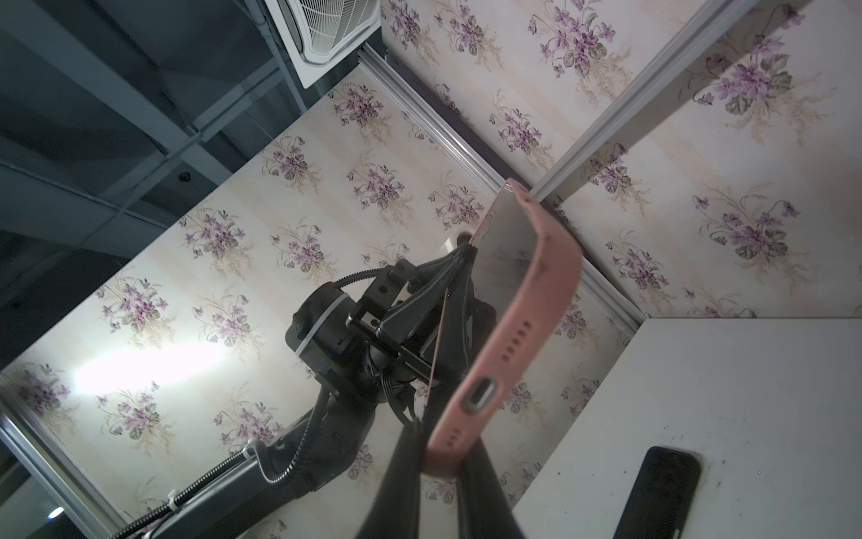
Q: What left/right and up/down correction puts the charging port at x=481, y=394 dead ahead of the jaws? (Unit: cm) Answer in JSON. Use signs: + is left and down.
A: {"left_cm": -1.1, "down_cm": -3.1}
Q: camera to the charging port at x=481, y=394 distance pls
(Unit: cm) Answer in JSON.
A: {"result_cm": 7.1}
